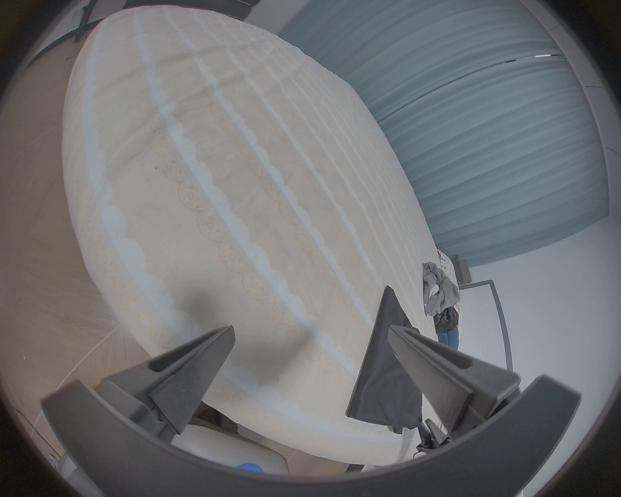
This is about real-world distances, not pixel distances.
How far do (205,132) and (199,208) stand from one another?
0.09 meters

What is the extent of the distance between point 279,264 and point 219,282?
0.06 metres

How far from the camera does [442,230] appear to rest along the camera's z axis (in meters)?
1.36

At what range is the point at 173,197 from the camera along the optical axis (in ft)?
0.32

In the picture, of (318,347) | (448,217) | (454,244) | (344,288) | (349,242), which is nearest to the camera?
(318,347)

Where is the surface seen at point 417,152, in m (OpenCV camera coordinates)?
(0.914, -0.820, 1.151)

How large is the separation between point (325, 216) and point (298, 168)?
0.241 feet

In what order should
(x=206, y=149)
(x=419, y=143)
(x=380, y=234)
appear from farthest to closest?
1. (x=419, y=143)
2. (x=380, y=234)
3. (x=206, y=149)

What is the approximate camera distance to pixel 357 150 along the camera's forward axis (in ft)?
1.31

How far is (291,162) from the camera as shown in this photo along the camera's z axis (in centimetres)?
20.2

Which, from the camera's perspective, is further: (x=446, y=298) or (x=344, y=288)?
(x=446, y=298)

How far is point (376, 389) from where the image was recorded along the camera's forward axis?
0.614 feet

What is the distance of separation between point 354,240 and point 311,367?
184 millimetres

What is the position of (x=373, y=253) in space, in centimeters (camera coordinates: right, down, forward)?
(11.5, 0.9, 29.3)

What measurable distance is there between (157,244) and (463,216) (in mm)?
1896

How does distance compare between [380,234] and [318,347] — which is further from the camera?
[380,234]

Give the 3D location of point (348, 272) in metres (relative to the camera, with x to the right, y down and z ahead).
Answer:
(0.052, 0.032, 0.223)

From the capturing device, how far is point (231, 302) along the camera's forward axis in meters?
0.11

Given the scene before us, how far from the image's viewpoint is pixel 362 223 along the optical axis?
0.957ft

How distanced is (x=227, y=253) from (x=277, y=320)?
68mm

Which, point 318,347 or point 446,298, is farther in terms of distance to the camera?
point 446,298

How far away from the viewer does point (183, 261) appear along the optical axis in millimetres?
96

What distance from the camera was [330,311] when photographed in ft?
0.59
